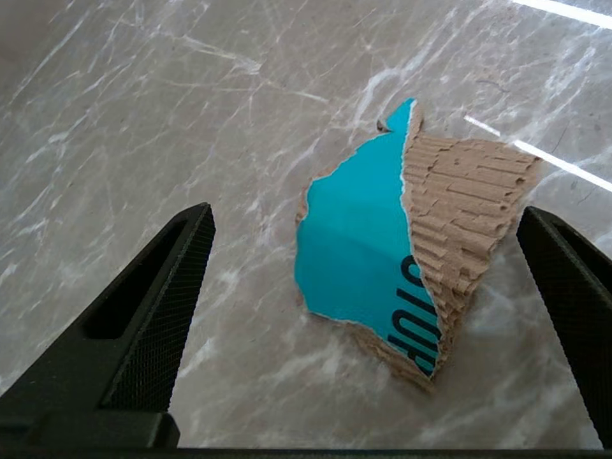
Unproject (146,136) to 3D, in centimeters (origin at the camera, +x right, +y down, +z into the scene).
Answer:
(-11.0, -6.5, 29.6)

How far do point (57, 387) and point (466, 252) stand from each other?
0.12m

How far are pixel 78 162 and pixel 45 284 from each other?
9.6cm

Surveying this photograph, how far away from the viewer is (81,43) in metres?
0.38

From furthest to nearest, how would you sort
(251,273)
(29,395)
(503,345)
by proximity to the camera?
1. (251,273)
2. (503,345)
3. (29,395)

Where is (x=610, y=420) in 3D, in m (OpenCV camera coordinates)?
(0.066, 0.042, 0.085)

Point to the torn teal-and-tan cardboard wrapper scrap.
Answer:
(399, 242)

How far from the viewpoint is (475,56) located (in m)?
0.20

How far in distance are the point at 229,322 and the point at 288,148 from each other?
98 millimetres

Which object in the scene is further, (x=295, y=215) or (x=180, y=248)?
(x=295, y=215)

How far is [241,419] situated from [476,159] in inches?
5.93

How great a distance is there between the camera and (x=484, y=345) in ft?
0.49

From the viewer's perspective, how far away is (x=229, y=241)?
0.741 feet

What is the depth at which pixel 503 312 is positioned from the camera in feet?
0.50

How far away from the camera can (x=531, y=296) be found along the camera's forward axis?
5.86 inches

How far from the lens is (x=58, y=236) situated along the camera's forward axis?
0.30 metres

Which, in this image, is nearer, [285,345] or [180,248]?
[180,248]

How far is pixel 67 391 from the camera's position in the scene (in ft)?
0.23
